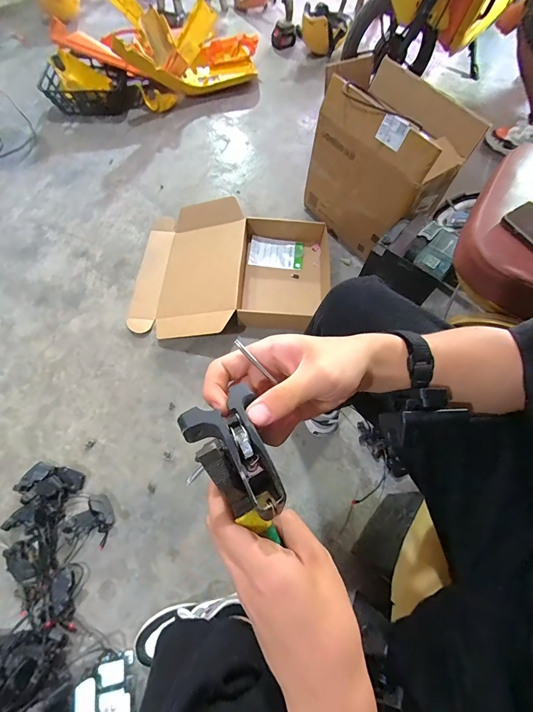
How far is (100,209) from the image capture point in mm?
1185

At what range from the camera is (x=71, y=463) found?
79.2cm

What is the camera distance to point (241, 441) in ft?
0.613

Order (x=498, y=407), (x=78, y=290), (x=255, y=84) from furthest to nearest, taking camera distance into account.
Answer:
(x=255, y=84) > (x=78, y=290) > (x=498, y=407)

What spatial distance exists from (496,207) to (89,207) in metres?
1.260

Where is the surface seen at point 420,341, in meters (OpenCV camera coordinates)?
(0.135, -0.013, 0.283)

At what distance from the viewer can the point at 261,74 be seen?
64.30 inches

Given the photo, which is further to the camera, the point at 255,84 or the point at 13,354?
the point at 255,84

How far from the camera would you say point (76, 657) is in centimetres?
63.6

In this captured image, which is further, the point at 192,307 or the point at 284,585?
the point at 192,307

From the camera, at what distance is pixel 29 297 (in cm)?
99.0

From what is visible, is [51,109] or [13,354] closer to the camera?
[13,354]

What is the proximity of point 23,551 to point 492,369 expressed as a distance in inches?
36.45

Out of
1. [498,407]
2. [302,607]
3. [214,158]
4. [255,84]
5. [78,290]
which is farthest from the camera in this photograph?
[255,84]

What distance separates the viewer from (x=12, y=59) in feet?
5.202

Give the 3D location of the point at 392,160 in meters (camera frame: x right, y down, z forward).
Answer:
(0.321, -0.495, 0.819)

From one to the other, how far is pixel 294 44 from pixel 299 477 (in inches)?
84.54

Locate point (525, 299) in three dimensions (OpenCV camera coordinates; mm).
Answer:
(416, -90, 517)

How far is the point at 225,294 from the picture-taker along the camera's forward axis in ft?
3.498

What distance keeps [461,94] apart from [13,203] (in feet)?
7.736

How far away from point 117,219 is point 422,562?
1311 millimetres

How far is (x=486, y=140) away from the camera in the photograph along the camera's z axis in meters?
1.478

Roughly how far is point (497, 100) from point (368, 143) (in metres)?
1.591
